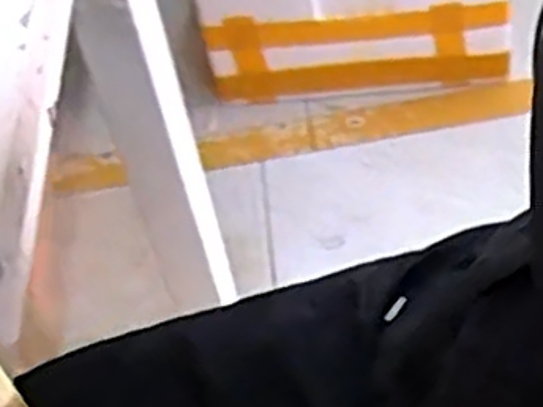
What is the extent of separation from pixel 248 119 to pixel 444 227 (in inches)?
14.62

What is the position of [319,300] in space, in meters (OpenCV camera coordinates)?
(0.028, 0.053, 0.532)

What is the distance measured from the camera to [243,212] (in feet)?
4.490

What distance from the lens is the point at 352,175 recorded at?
1.394m

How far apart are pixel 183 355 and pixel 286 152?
94.6cm

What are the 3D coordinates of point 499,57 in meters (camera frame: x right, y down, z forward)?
(0.357, -0.228, 1.424)

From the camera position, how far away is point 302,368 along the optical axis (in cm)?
49.2

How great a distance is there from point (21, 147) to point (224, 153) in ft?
3.517

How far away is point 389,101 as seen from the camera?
1.473 meters

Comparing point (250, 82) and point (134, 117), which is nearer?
point (134, 117)

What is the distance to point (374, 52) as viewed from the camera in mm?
1427

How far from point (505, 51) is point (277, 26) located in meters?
0.356

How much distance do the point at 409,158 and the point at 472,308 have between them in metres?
1.007

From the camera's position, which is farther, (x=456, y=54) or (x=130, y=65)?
(x=456, y=54)

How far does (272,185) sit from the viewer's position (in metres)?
1.396

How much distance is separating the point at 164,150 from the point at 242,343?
421mm

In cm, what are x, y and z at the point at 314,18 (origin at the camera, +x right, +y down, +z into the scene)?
(6.4, -27.2, 136.9)

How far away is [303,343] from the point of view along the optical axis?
0.505m

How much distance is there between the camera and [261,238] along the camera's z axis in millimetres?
1347

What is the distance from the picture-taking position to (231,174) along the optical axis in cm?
140.4
